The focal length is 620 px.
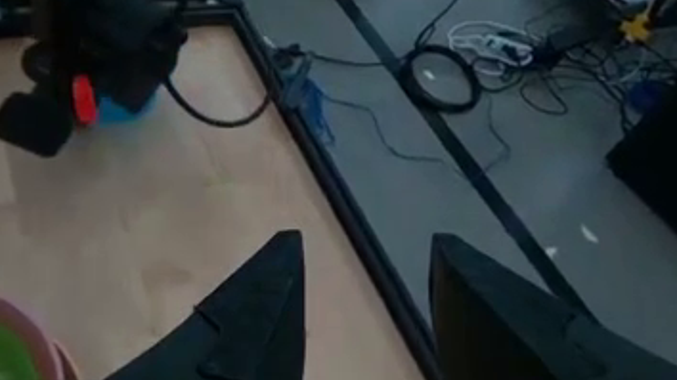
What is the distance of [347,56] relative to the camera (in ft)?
7.010

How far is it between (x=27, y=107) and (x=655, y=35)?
9.477ft

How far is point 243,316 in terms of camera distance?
7.3cm

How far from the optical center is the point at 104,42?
0.457m

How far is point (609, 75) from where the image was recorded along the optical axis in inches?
100.01

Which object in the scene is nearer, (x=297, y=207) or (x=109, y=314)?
(x=109, y=314)

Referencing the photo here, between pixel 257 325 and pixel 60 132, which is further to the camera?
pixel 60 132

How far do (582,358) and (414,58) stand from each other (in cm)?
219.5

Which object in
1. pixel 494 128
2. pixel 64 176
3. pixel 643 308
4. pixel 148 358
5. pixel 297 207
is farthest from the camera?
pixel 494 128

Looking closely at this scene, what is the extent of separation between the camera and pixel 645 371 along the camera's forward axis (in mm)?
63

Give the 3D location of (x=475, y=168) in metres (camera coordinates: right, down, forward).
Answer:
(0.415, -0.067, 1.931)

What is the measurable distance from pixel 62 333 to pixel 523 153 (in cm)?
177.8

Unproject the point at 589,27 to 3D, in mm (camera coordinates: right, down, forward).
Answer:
(1087, -708, 2720)

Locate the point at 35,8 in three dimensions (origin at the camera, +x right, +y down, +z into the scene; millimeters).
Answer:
(-249, -149, 486)

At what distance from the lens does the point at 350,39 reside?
7.239ft

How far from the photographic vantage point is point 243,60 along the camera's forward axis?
30.46 inches

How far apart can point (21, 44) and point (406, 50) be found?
1.734 meters

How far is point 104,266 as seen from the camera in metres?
0.541

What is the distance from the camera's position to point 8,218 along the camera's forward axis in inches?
21.18

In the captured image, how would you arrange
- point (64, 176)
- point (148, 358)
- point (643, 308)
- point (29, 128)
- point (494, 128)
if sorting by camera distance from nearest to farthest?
point (148, 358), point (29, 128), point (64, 176), point (643, 308), point (494, 128)

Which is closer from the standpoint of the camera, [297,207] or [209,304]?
[209,304]

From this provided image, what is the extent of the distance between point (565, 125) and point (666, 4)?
94.9cm
